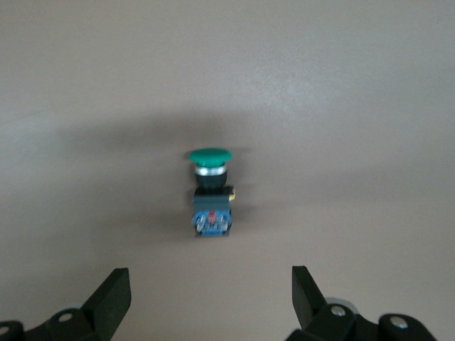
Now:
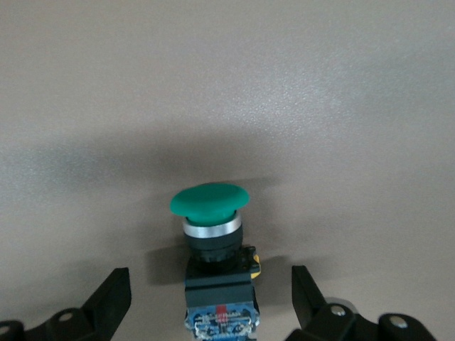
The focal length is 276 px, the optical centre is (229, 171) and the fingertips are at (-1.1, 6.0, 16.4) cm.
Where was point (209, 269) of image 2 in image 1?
[207, 191]
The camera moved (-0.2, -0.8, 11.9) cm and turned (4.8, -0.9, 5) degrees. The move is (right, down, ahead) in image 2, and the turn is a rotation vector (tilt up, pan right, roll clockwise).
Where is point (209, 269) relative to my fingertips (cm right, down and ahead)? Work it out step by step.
In image 1: (207, 191)
Lens distortion: small
Corrected for the turn = (207, 191) rotated by (-4.8, 0.9, -5) degrees = (214, 216)
Shift in y = 216 − 269 = -53 px
Pixels from centre = 216 − 171 = 45 px
Depth = (focal length × move down − pixels from centre × move ahead) ÷ shift = (276 × (-0.8) − 45 × 11.9) ÷ (-53) = (-220.8 − 535.5) ÷ (-53) = -756.3 ÷ (-53) = 14.3 cm
Right of the camera = (x − centre x) × depth ÷ focal length = (209 − 229) × 14.3 ÷ 276 = -1.0 cm
Down from the camera = (y − centre y) × depth ÷ focal length = (269 − 171) × 14.3 ÷ 276 = 5.1 cm
From the fingertips = (right, down, depth) − fingertips = (-1.0, 5.1, 14.3) − (-1.1, 6.0, 16.4) = (0.1, -0.9, -2.1) cm
Between the fingers? maybe
